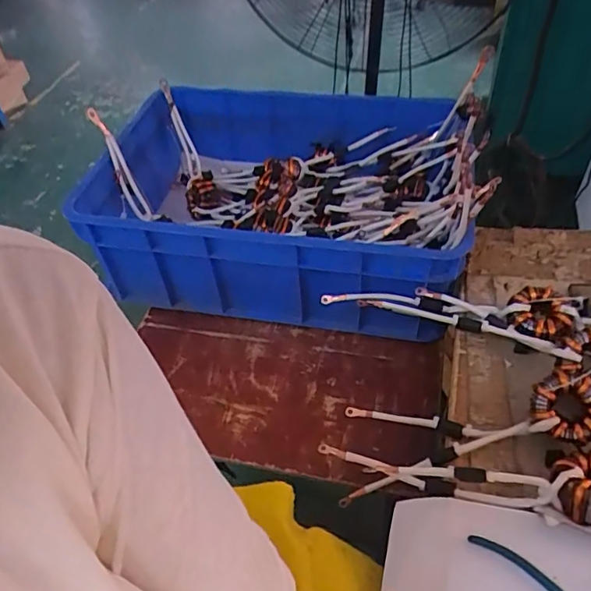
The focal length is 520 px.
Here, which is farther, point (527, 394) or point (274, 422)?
point (274, 422)

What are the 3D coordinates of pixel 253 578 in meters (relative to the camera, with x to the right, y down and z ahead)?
(-0.020, 0.135, 0.248)

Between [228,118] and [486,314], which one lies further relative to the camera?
[228,118]

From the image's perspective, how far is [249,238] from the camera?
0.736 meters

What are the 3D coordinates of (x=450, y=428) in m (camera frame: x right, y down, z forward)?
(0.187, 0.161, 0.630)

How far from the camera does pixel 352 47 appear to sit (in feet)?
5.300

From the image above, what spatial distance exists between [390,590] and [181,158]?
859 millimetres

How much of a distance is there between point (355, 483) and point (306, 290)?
11.27 inches

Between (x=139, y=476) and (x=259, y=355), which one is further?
(x=259, y=355)

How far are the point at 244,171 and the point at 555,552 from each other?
86.9cm

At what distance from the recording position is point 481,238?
84.6 cm

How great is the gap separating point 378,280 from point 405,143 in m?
0.328

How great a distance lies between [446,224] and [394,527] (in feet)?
1.357

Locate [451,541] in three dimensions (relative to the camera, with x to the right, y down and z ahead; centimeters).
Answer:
(15.5, 24.5, 51.8)

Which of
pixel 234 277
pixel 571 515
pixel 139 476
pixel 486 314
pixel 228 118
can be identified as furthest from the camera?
pixel 228 118

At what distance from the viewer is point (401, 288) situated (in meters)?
0.740

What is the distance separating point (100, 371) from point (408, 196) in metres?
0.823

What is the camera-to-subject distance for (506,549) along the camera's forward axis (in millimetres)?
502

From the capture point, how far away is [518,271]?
0.796 metres

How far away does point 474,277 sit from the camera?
2.607 feet

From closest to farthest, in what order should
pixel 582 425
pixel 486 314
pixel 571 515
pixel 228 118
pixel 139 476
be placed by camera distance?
pixel 139 476, pixel 571 515, pixel 582 425, pixel 486 314, pixel 228 118

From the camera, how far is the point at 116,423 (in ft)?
0.654

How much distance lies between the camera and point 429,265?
70.3 centimetres
